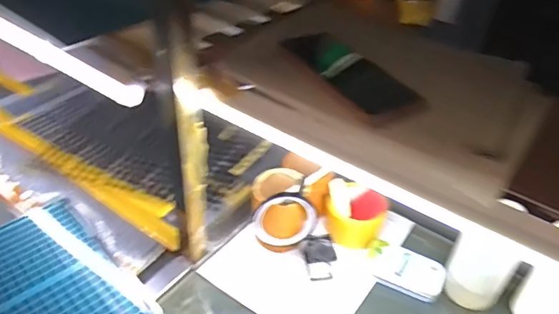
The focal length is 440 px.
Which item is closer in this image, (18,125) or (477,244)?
(477,244)

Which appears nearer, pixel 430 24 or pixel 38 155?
pixel 38 155

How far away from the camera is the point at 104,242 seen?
679 mm

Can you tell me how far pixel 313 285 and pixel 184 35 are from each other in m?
0.40

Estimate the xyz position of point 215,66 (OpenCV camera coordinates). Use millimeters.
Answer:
(-70, -99, 479)

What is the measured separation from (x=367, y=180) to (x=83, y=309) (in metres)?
0.46

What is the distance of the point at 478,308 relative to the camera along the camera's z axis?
616mm

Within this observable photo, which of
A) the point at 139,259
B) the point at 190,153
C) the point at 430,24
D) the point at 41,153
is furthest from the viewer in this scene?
the point at 430,24

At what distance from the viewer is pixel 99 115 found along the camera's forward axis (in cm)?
94.7

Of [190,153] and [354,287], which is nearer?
[190,153]

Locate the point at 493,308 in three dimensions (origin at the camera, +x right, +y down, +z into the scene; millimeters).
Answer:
(309, 219, 630)

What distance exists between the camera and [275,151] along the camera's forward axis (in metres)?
0.87

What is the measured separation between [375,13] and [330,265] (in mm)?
1163

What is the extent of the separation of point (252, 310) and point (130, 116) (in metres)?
0.51

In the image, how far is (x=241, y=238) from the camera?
69.4 cm

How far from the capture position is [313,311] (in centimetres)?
60.8

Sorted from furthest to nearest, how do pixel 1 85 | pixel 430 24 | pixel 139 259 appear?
1. pixel 430 24
2. pixel 1 85
3. pixel 139 259

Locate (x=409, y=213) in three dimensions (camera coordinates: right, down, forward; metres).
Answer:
(0.200, 0.087, 0.670)

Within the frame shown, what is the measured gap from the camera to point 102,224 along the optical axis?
703 mm

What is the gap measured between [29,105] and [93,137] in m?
0.21

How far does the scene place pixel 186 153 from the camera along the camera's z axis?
0.52 m

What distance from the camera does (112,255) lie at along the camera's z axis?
2.165 feet

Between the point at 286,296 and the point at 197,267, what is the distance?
0.454ft
